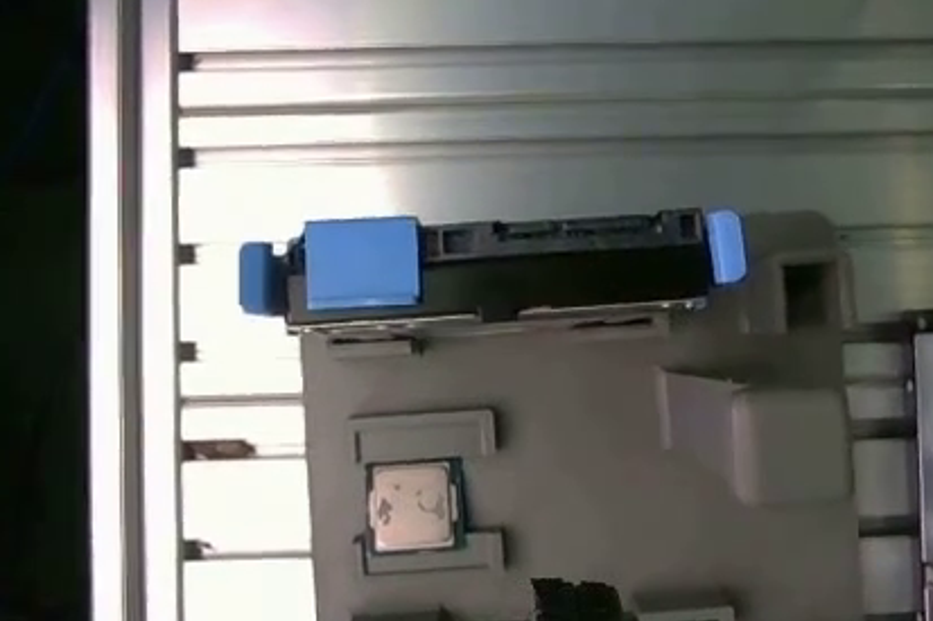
- narrower than 0.02 meters, the small processor chip?
- No
- I'm trying to figure out if the small processor chip or the disk is closer to the camera. Which?
- The disk
- What's the 3D distance the disk seen at (491,272) to the grey fixture plate seen at (561,473)? Use meters. Roughly is fine.
- 0.16 meters
- Can you tell how far the grey fixture plate is from the camera? Use meters. Roughly is fine.
- 0.35 meters
